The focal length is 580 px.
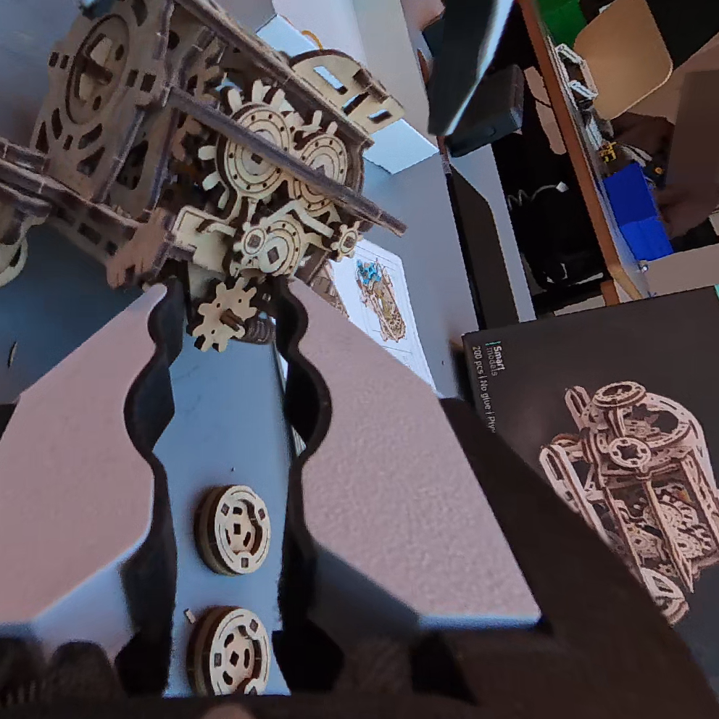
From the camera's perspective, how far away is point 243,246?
5.02 inches

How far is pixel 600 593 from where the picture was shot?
0.245 ft

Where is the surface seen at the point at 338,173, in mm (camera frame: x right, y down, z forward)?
(-7, -49, 151)

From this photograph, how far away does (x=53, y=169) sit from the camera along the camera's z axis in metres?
0.113

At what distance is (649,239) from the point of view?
6.749ft

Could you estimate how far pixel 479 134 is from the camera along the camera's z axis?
51.1 cm

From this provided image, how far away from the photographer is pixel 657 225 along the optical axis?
1967mm

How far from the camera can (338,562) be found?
0.072m

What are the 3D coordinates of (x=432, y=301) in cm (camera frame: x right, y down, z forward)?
(4.0, -4.0, 39.6)

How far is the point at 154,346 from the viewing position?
10.2 centimetres

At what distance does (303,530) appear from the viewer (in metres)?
0.074
